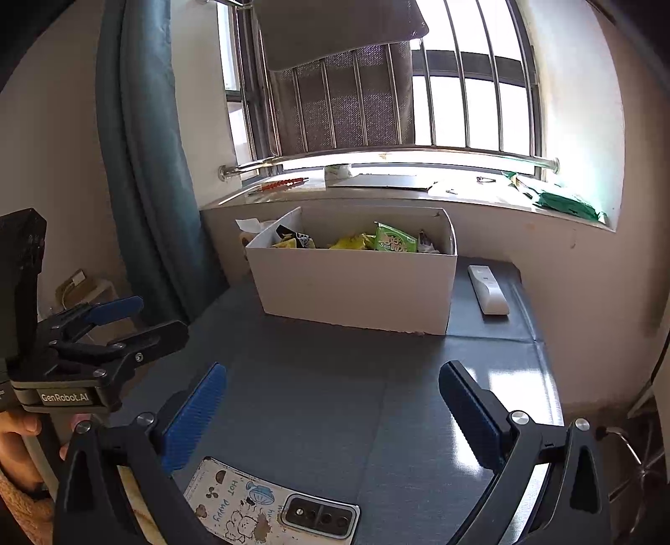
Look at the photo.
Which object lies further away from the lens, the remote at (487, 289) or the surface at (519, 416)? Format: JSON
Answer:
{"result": "remote at (487, 289)"}
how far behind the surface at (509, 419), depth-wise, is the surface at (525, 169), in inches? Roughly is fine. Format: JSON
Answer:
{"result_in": 27}
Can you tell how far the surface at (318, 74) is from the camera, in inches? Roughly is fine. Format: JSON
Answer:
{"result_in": 29}
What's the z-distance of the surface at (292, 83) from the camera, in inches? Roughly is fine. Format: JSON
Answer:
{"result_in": 31}
